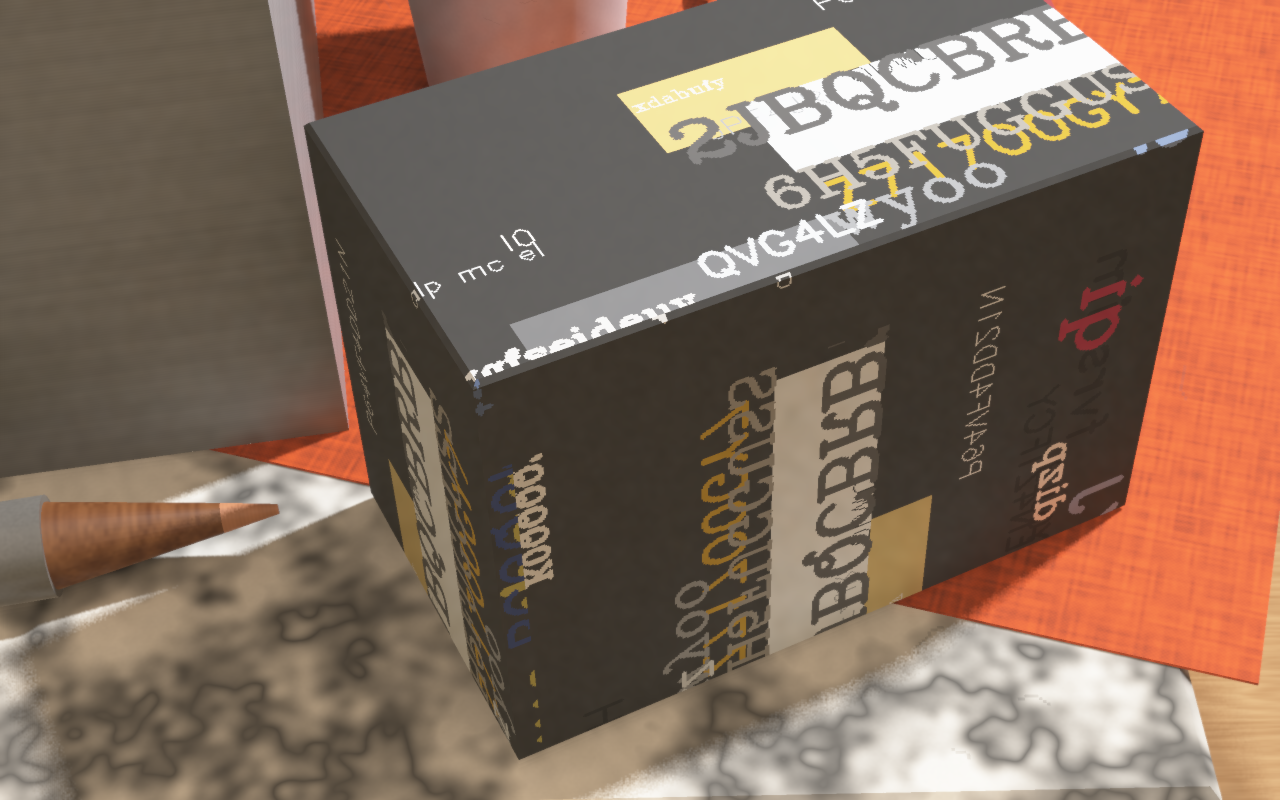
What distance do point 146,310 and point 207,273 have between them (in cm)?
1.4

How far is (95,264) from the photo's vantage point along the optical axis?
1.091ft

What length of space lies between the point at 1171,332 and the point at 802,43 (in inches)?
4.57

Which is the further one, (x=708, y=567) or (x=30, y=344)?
(x=30, y=344)

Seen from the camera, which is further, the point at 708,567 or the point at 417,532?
the point at 417,532

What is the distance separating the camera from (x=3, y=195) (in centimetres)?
32.0

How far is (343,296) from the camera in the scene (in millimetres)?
316

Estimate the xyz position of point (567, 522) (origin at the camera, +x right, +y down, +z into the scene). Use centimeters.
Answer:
(-1.1, 1.8, 28.0)

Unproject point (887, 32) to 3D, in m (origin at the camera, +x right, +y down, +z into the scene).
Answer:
(0.040, -0.059, 0.311)

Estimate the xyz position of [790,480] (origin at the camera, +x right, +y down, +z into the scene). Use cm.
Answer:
(2.3, 1.2, 29.8)

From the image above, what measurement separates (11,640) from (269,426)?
6.2 centimetres

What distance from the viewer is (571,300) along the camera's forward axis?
0.266 m

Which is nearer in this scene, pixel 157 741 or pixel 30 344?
pixel 157 741

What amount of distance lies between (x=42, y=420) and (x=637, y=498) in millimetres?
131

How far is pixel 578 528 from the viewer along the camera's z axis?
0.282m

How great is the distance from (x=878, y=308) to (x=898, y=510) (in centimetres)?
4.7

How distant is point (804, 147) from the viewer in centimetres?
28.9

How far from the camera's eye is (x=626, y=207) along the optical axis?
0.280 meters

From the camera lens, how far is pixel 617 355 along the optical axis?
10.35 inches

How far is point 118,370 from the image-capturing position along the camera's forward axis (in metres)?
0.349

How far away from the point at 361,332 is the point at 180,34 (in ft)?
0.180
